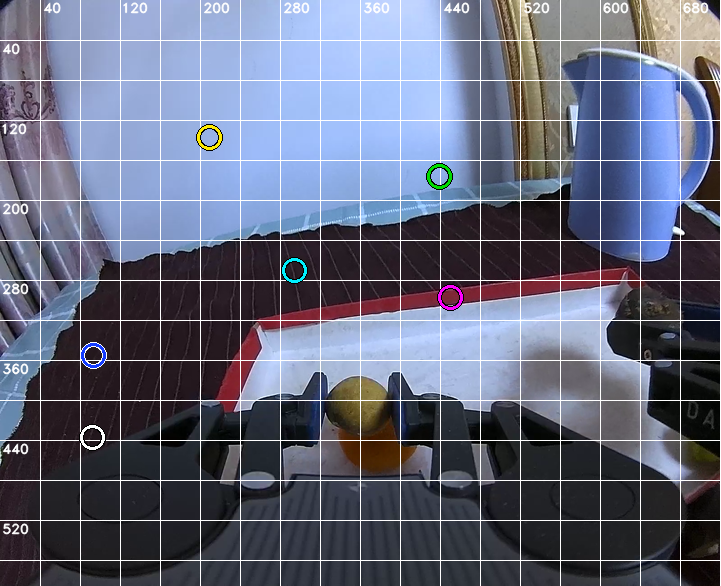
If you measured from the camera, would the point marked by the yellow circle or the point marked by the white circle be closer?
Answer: Going with the point marked by the white circle.
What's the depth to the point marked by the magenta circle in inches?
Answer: About 9.5 inches from the camera.
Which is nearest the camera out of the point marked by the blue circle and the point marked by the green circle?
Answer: The closer one is the point marked by the blue circle.
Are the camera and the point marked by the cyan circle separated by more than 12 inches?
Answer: yes
